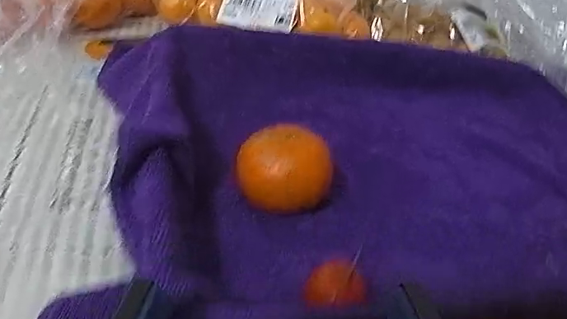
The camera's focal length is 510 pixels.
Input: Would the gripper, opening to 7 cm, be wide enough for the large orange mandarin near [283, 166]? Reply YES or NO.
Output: YES
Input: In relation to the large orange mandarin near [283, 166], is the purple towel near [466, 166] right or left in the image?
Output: right
